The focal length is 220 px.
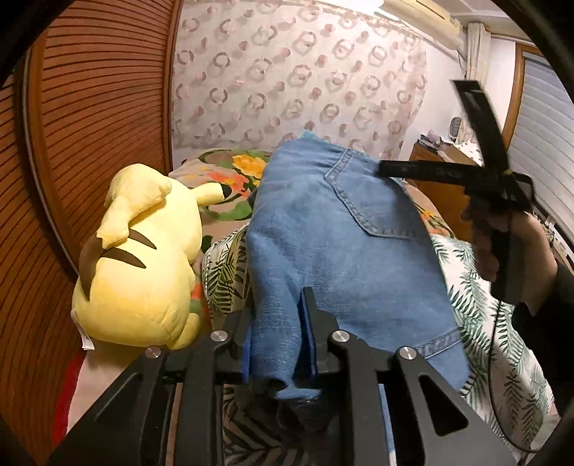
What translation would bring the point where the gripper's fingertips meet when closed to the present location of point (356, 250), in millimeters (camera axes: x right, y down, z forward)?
(51, -28, 16)

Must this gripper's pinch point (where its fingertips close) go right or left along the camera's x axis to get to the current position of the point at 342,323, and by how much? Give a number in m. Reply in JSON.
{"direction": "right", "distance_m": 0.034}

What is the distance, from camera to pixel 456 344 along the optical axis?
0.346 ft

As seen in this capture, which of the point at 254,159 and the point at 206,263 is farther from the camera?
the point at 254,159

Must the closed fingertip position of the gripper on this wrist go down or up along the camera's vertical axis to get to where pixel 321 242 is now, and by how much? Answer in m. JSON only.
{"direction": "up", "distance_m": 0.034}

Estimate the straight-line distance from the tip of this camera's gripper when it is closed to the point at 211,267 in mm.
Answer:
384

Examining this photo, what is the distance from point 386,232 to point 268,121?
170.4cm

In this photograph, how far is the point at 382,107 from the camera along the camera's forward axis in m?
1.474

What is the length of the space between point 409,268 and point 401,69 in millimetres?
2019

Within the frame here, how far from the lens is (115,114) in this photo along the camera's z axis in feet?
1.338

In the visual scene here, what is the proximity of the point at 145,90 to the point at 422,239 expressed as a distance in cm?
85.6

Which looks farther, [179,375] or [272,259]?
[272,259]

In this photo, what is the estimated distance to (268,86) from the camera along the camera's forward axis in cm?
139.1

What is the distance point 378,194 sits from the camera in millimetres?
196

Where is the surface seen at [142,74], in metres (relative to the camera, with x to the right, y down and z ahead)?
(-0.454, -0.541, 0.459)

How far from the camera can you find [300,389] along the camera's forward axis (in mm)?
72

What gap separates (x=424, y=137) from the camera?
5.164 ft

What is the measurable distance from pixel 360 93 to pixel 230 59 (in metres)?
1.052

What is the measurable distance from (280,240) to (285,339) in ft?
0.210

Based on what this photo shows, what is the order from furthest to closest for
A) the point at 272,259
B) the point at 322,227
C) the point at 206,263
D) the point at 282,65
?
the point at 282,65 → the point at 206,263 → the point at 322,227 → the point at 272,259

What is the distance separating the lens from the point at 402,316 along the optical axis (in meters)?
0.122

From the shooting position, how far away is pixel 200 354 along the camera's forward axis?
66mm

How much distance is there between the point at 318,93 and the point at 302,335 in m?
1.824

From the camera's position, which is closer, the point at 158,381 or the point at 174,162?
the point at 158,381

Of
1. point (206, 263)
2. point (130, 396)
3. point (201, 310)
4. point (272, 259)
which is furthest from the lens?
point (206, 263)

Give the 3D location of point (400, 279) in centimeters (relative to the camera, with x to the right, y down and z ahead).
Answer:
(8.2, 2.7, 13.8)

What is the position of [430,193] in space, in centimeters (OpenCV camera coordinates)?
(126.0, -40.2, 155.7)
